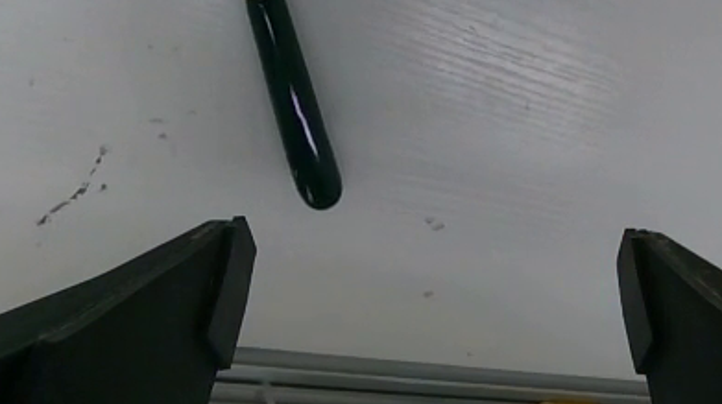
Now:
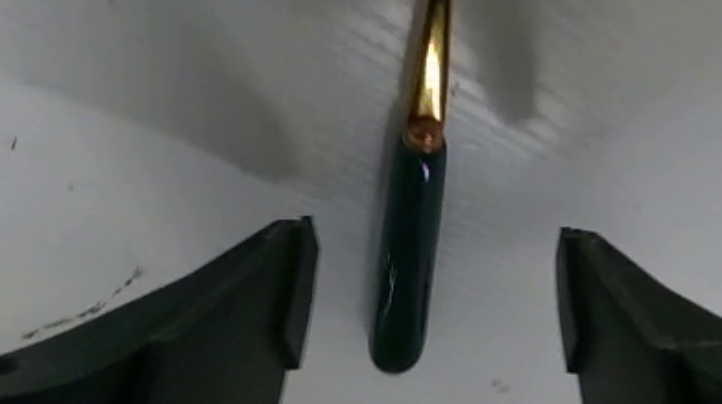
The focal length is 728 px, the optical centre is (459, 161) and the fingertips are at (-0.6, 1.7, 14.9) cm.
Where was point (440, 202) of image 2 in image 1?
[293, 34]
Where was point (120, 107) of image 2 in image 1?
[45, 11]
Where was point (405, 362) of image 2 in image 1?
[330, 199]
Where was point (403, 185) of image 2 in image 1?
[258, 27]
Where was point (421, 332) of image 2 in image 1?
[335, 168]
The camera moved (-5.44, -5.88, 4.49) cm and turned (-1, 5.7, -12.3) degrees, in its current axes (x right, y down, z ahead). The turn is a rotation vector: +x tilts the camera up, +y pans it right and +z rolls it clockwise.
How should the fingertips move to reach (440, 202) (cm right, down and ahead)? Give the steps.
Same point in image 1: (293, 34)
Lens distortion: small
Without the rotation = (293, 34) rotated by (1, -5.7, 12.3) degrees = (248, -24)
Disparity in y = -24 − 202 = -226 px
Pixels from centre = -24 − 161 = -185 px
Depth = (focal length × move down − pixels from centre × move ahead) ÷ disparity = (728 × (-5.88) − (-185) × 4.49) ÷ (-226) = (-4280.64 − (-830.65)) ÷ (-226) = -3449.99 ÷ (-226) = 15.3 cm
Right of the camera = (x − centre x) × depth ÷ focal length = (440 − 459) × 15.3 ÷ 728 = -0.4 cm
Down from the camera = (y − centre y) × depth ÷ focal length = (202 − 161) × 15.3 ÷ 728 = 0.9 cm
From the fingertips = (right, down, depth) − fingertips = (-0.4, 0.9, 15.3) − (-0.6, 1.7, 14.9) = (0.2, -0.8, 0.4) cm
Between the fingers? maybe
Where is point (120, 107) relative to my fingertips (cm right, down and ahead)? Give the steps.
Same point in image 1: (45, 11)
Lens distortion: small
Without the rotation = (45, 11) rotated by (1, -5.7, 12.3) degrees = (-12, -111)
Disparity in y = -111 − 107 = -218 px
Pixels from centre = -111 − 161 = -272 px
Depth = (focal length × move down − pixels from centre × move ahead) ÷ disparity = (728 × (-5.88) − (-272) × 4.49) ÷ (-218) = (-4280.64 − (-1221.28)) ÷ (-218) = -3059.36 ÷ (-218) = 14.0 cm
Right of the camera = (x − centre x) × depth ÷ focal length = (120 − 459) × 14.0 ÷ 728 = -6.5 cm
Down from the camera = (y − centre y) × depth ÷ focal length = (107 − 161) × 14.0 ÷ 728 = -1.0 cm
From the fingertips = (right, down, depth) − fingertips = (-6.5, -1.0, 14.0) − (-0.6, 1.7, 14.9) = (-5.9, -2.7, -0.9) cm
Between the fingers? no
